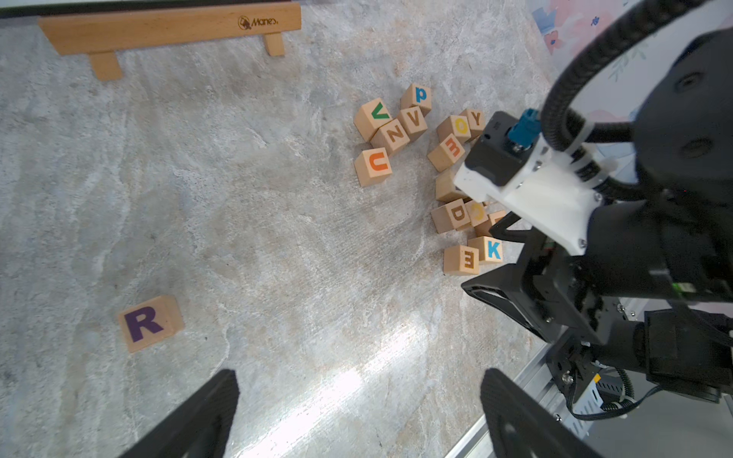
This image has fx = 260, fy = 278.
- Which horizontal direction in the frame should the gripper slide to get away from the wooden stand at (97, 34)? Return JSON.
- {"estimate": "right"}
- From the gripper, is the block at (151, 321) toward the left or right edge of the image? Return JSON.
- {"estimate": "left"}
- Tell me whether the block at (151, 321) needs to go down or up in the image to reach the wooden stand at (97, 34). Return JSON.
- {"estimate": "up"}
